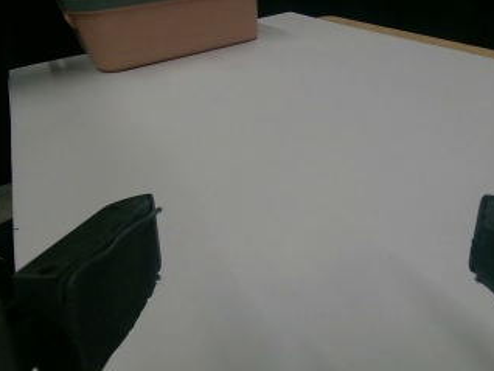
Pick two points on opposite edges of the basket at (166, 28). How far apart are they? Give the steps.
Real size ≈ 24.4 cm
Opposite edges: (78, 34), (257, 34)
Size in the image = 257 - 78 = 179 px
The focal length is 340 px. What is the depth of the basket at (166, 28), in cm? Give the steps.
Depth = focal length * real size / size in the image = 340 * 24.4 / 179 = 46.3 cm
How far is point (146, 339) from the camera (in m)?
0.161
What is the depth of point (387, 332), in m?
0.159
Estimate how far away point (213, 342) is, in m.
0.158
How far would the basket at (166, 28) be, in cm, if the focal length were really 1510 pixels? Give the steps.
Depth = focal length * real size / size in the image = 1510 * 24.4 / 179 = 205.8 cm
